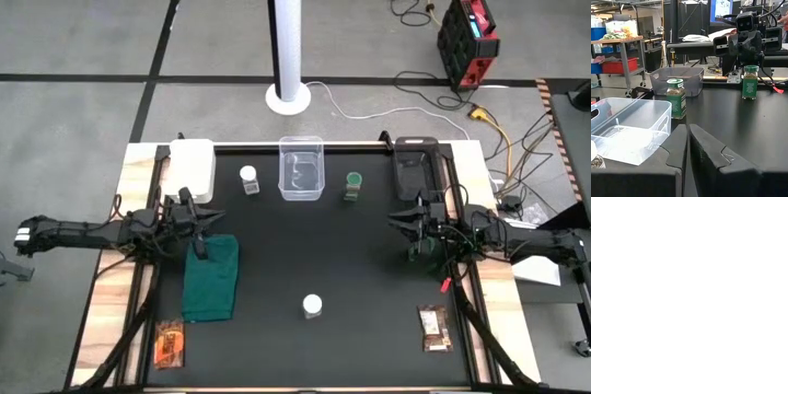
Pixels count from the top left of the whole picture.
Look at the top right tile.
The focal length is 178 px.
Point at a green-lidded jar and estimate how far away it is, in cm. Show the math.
Location: (675, 97)
Opposite edges: (674, 78), (677, 119)
Span in the image = √((677 - 674)² + (119 - 78)²) = 41 px
True span ≈ 11.4 cm
Depth = focal length × true span / span in the image = 178 × 11.4 / 41 = 49.5 cm
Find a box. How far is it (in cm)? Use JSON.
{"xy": [623, 128], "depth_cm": 47.3}
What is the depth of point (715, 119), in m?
0.482
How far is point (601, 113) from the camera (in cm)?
45.4
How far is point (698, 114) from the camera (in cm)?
52.0
